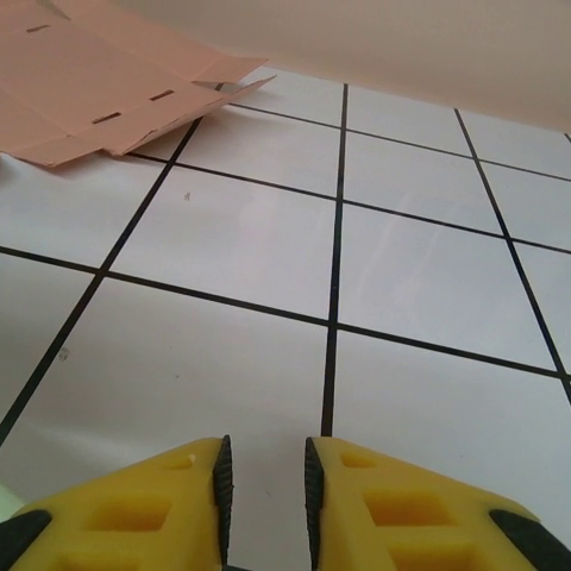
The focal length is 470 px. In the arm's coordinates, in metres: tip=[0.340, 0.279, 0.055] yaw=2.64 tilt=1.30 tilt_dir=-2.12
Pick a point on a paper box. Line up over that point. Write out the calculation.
Paper box: pixel (32, 82)
Going straight down, the gripper lands at: (240, 556)
Offset right in the image: about -0.148 m
Offset up in the image: about 0.279 m
Image right, in the arm's axes = (cos(yaw), sin(yaw)) = (cos(2.64), sin(2.64)) = (-0.877, 0.481)
Image up, in the arm's axes = (-sin(yaw), cos(yaw)) = (-0.481, -0.877)
Move = offset right * image right + offset up * image up = -0.148 * (-0.877, 0.481) + 0.279 * (-0.481, -0.877) = (-0.004, -0.316) m
Goal = tip + move = (0.340, 0.279) + (-0.004, -0.316) = (0.336, -0.037) m
Length of the move = sqrt((-0.004)^2 + (-0.316)^2) = 0.316 m
Lined up already (within 0.02 m)? 0.316 >= 0.02, so no
